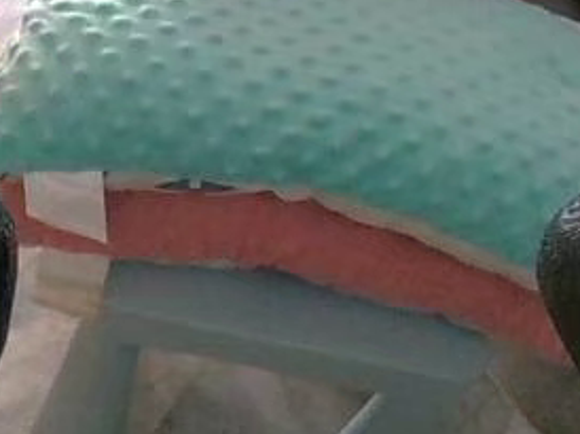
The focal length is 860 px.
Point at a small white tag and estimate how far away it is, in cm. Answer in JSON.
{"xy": [64, 202], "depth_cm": 52.9}
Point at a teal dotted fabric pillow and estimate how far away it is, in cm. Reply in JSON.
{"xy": [176, 53], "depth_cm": 52.5}
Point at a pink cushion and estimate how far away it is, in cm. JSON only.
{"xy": [303, 240], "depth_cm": 56.9}
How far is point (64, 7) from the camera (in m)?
0.556
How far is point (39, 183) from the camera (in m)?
0.524
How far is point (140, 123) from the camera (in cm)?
51.2
